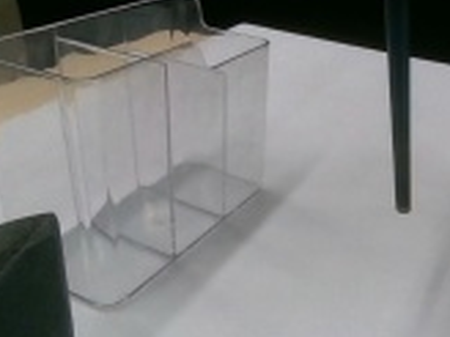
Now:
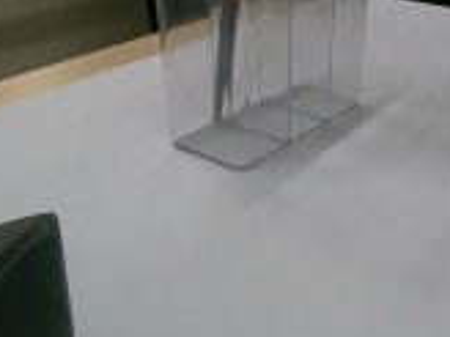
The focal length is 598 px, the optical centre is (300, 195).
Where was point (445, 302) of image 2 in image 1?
out of view
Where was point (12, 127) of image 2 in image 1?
out of view
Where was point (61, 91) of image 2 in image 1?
out of view
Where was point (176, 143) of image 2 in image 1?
hidden
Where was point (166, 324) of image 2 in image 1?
out of view
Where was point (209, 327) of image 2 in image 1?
out of view
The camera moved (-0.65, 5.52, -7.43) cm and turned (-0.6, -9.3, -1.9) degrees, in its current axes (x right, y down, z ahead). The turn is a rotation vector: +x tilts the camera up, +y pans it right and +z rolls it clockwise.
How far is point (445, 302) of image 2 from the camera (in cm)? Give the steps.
In image 1: out of view, so can't triangulate
Depth by eye ≈ 24.2 cm
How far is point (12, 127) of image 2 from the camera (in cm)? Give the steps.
In image 1: out of view, so can't triangulate
Depth by eye ≈ 37.5 cm
